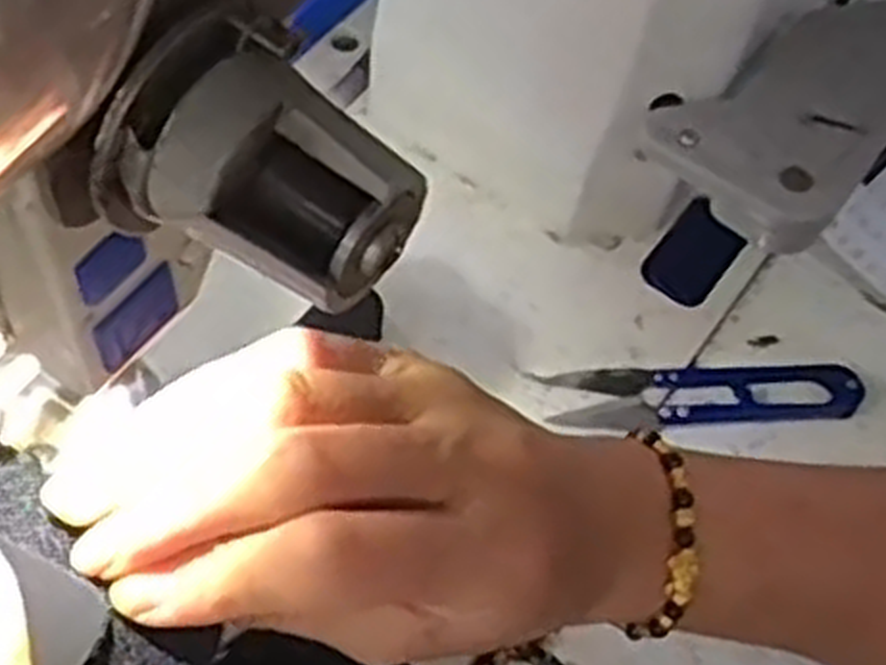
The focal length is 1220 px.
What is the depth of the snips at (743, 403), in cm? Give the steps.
Opposite edges: (529, 379), (854, 371)
Real span ≈ 12.2 cm
Span in pixels = √((854 - 529)² + (379 - 371)²) = 325 px
Depth = focal length × real span / span in pixels = 1220 × 12.2 / 325 = 45.8 cm
